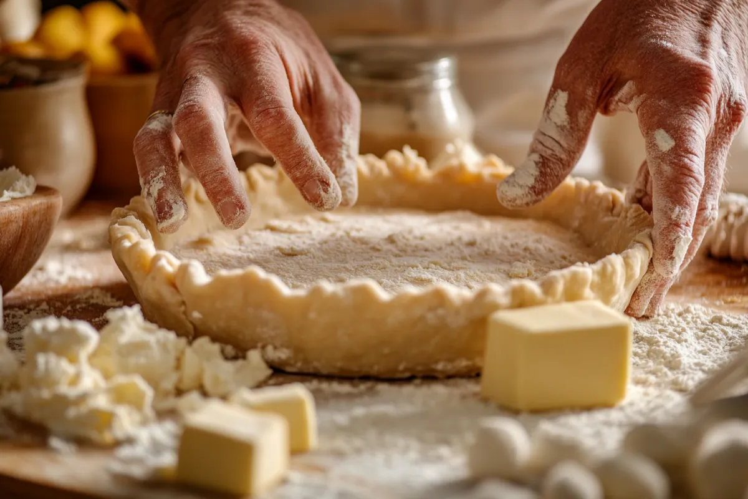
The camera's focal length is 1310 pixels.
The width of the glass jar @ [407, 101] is 0.097m.
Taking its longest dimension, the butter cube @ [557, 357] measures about 0.057m.
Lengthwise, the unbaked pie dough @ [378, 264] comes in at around 0.239m.
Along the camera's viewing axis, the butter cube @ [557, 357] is 0.500m out.
